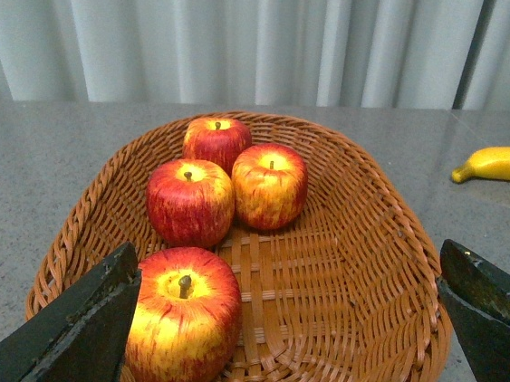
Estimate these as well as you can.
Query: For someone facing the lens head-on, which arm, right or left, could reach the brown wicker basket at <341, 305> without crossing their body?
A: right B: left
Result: B: left
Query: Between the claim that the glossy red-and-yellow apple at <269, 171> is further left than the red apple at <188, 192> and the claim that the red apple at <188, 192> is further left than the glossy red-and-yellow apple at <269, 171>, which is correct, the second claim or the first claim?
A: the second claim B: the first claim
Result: A: the second claim
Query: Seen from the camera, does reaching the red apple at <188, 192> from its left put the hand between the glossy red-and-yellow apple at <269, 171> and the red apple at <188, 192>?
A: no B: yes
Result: A: no
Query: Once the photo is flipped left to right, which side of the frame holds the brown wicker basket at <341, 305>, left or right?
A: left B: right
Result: A: left
